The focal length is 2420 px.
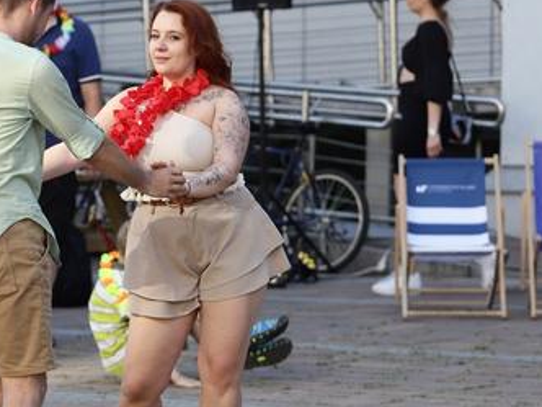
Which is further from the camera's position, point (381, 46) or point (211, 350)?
point (381, 46)

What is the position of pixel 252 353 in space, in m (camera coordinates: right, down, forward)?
(-0.09, 0.70, 11.19)

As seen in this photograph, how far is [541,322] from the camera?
558 inches

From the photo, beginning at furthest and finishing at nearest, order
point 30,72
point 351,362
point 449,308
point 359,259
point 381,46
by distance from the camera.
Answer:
1. point 381,46
2. point 359,259
3. point 449,308
4. point 351,362
5. point 30,72

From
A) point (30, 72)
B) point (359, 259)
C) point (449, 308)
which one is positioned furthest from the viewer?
point (359, 259)

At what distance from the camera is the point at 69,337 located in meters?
13.2

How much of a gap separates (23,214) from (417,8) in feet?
28.1

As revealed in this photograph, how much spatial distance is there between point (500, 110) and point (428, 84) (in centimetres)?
405

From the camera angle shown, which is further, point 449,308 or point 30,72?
point 449,308

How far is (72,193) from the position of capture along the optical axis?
12610 mm

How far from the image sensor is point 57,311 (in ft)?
47.7

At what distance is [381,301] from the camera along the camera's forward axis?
15.5 metres

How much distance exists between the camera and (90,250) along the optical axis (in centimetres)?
1682

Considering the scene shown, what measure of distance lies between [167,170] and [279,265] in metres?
0.67

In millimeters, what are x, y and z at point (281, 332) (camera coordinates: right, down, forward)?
(50, 606, 11348)

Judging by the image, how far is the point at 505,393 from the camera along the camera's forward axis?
1104 centimetres

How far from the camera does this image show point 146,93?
7.83 m

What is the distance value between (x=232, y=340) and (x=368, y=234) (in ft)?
34.8

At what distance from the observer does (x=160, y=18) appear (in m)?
7.87

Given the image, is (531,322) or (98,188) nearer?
(531,322)

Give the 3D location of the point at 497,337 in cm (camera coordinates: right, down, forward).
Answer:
(125, 74, 1342)

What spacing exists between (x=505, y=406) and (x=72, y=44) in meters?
3.06

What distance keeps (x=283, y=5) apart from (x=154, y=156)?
9.51 m
